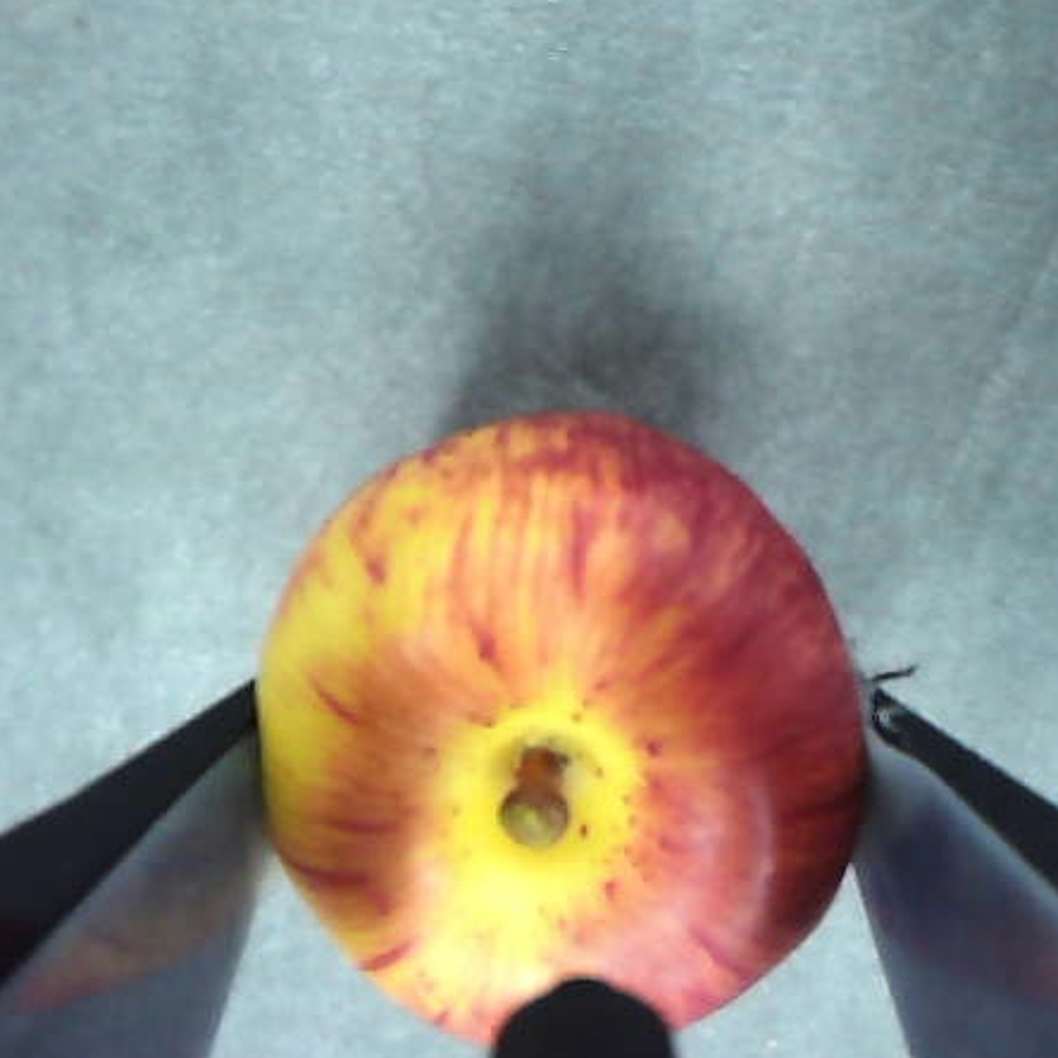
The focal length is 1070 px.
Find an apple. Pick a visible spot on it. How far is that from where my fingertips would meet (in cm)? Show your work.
Where the fingertips would meet: at (566, 704), depth ~ 13.4 cm
Apple: at (561, 708), depth ~ 10.9 cm
Forward = object depth - fingertip depth = 10.9 - 13.4 = -2.5 cm
Right of the fingertips ~ 0.0 cm
Down from the fingertips ~ -0.4 cm
Distance = sqrt(forward**2 + right**2 + down**2) = sqrt((-2.5)**2 + 0.0**2 + (-0.4)**2) = 2.5 cm
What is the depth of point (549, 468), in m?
0.113
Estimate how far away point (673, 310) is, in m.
0.165
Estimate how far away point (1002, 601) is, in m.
0.166
